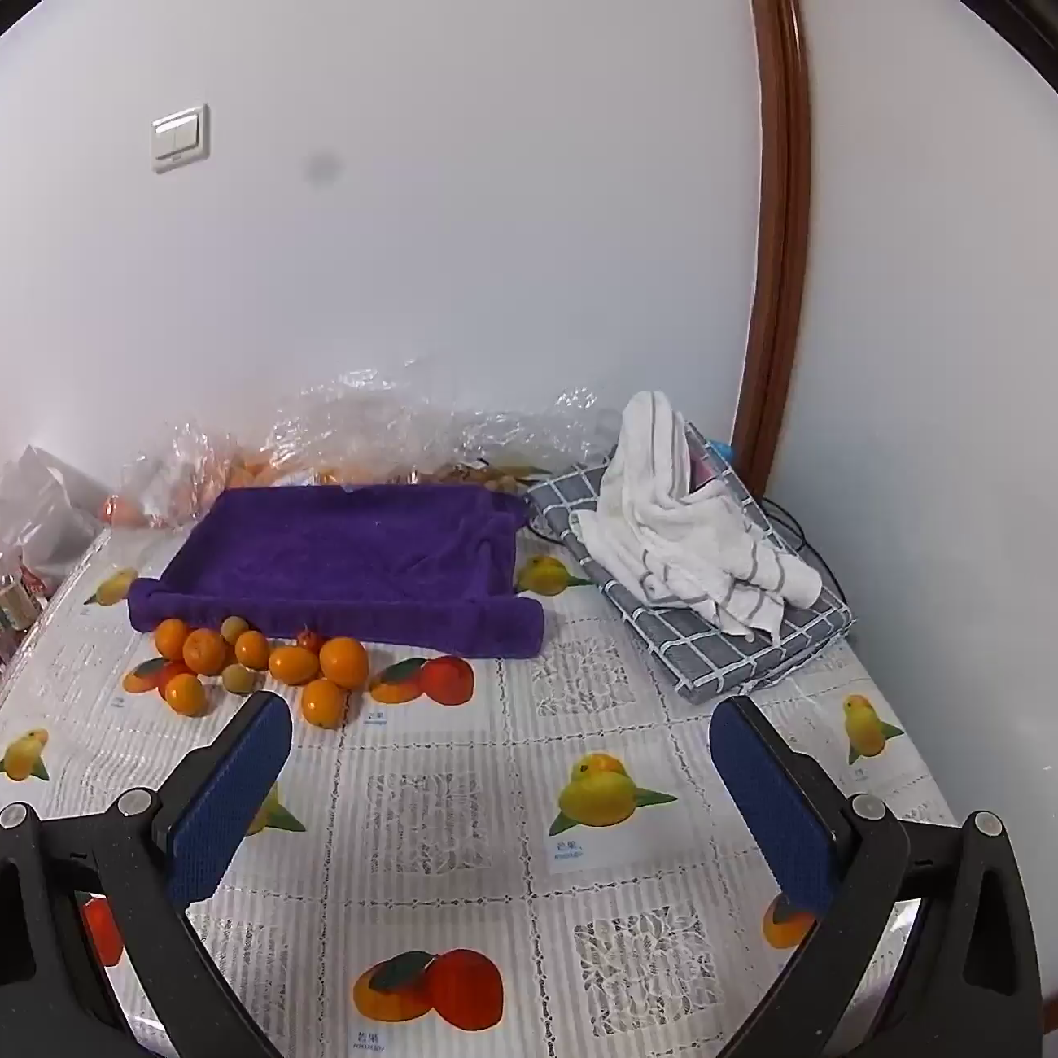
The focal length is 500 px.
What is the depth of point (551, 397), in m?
0.656
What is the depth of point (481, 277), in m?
0.558
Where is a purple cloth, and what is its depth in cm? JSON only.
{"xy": [383, 563], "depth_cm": 50.0}
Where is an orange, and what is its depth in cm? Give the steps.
Position in the image: (343, 659)
Endpoints: (343, 637), (343, 688)
Size in pixels = 688 - 637 = 51 px
Real size: about 3.9 cm
Distance = focal length * real size / size in pixels = 500 * 3.9 / 51 = 38.2 cm
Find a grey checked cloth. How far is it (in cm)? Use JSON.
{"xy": [709, 662], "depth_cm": 36.4}
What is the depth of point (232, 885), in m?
0.232
